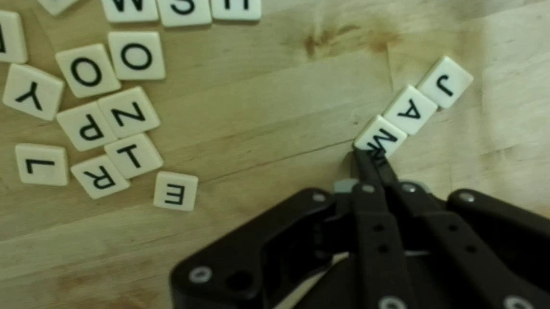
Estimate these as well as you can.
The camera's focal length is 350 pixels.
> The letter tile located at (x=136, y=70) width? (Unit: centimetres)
1.9 centimetres
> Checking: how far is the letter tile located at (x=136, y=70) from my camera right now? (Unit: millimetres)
140 millimetres
